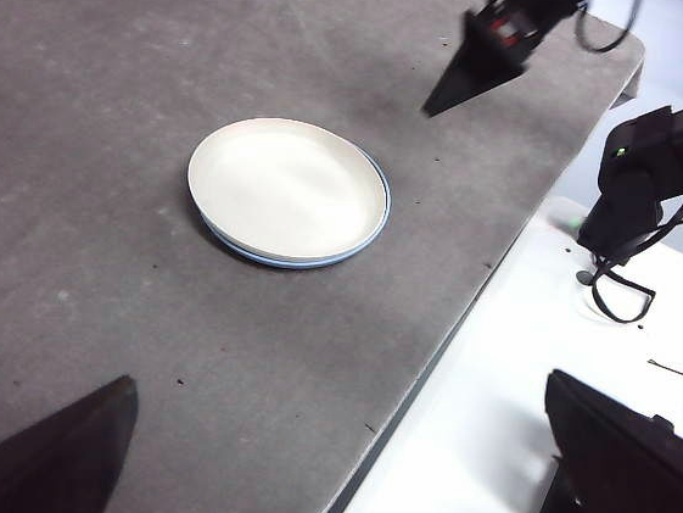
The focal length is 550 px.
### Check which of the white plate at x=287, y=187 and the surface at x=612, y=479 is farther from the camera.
The white plate at x=287, y=187 is more distant.

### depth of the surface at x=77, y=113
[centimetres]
63.5 centimetres.

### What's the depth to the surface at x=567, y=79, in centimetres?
About 81.2 centimetres from the camera.

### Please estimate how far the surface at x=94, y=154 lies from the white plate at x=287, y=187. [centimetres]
21.1 centimetres or so.

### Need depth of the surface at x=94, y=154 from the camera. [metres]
0.600 metres from the camera.

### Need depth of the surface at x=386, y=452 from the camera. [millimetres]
That's 441 millimetres.

